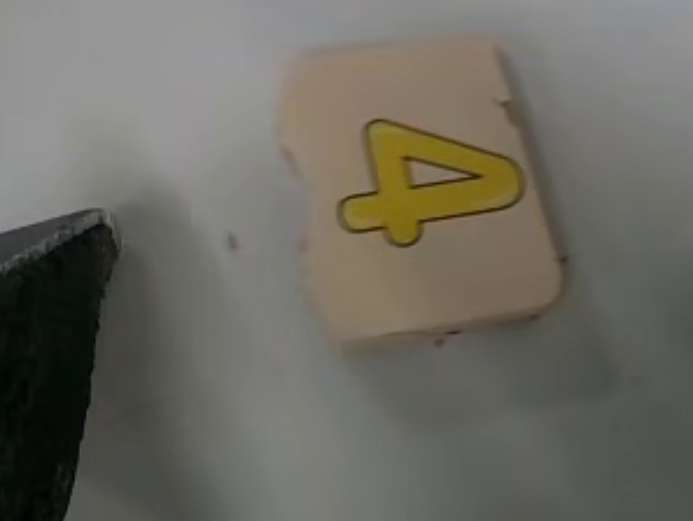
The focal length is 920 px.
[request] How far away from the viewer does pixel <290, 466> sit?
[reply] around 9.7 cm
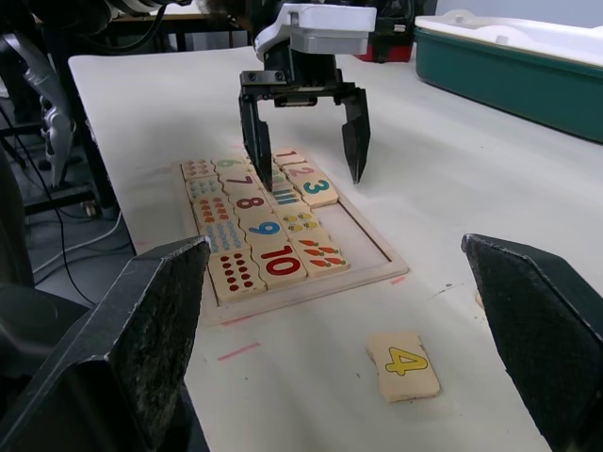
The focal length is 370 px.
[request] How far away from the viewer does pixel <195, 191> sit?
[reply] around 30.1 cm
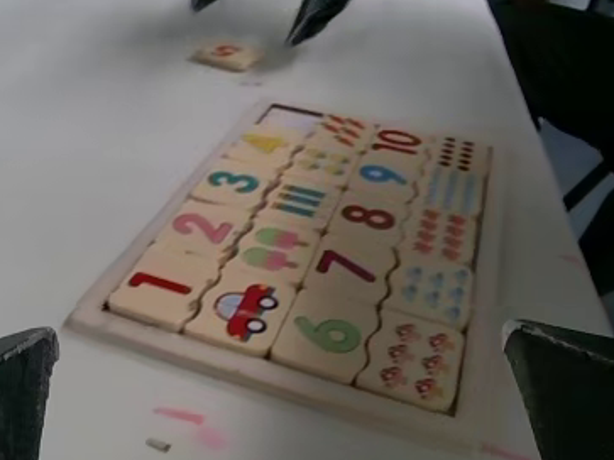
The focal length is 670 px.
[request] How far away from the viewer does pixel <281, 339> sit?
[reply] around 20.6 cm
